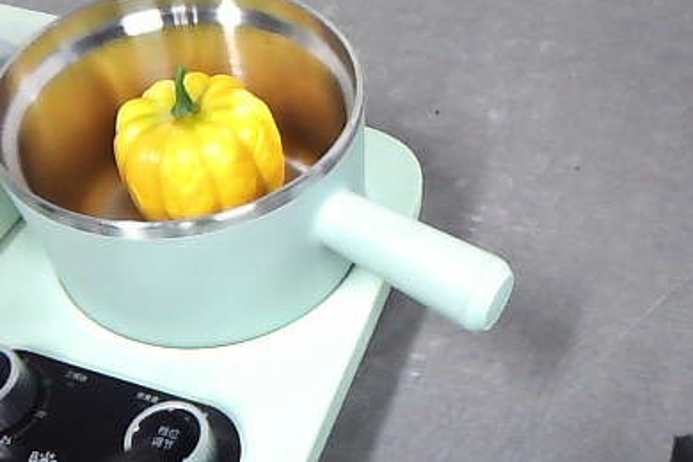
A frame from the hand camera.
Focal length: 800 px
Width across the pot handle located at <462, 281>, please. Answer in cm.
2.7 cm
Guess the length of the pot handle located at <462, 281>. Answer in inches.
3.4 in
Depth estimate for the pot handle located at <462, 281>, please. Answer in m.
0.308 m
